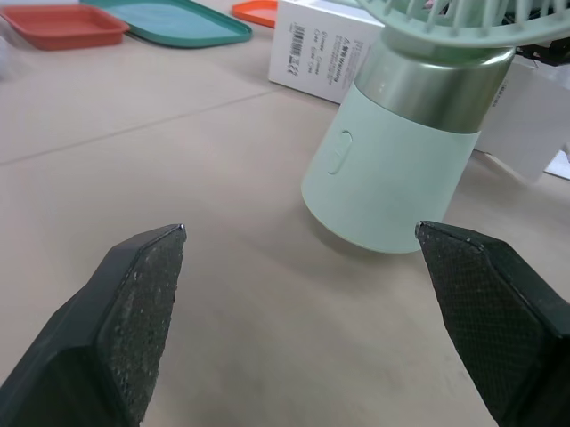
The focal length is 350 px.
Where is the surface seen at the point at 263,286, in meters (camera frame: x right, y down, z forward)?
(-0.012, 0.039, 0.182)

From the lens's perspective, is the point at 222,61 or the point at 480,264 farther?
the point at 222,61

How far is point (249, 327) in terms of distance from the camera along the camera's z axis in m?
0.161

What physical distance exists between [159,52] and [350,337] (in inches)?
16.33

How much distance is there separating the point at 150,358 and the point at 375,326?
0.417ft

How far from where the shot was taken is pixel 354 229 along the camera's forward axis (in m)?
0.186

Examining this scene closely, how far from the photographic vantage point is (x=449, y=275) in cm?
8.7

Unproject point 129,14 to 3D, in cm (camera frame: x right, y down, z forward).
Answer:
(-23.7, -29.9, 52.2)

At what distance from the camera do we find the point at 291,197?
0.247 metres

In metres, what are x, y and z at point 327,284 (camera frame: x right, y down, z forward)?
(0.022, 0.039, 0.191)

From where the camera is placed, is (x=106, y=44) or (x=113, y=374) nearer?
(x=113, y=374)

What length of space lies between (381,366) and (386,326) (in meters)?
0.024

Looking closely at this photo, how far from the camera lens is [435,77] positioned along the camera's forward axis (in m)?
0.146

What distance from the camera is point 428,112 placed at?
154 millimetres

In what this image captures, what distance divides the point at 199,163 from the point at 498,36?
0.198 metres

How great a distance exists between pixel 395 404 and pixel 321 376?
32mm

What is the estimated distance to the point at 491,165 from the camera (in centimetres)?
34.8

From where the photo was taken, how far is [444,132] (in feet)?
0.520

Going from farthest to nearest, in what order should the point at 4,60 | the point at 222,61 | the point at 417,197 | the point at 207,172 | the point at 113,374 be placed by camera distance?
the point at 222,61 → the point at 4,60 → the point at 207,172 → the point at 417,197 → the point at 113,374

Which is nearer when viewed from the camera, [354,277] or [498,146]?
[354,277]

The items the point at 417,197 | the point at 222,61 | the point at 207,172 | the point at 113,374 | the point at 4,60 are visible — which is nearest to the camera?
the point at 113,374

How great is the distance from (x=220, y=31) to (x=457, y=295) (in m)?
0.558

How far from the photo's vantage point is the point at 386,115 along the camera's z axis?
0.162 meters
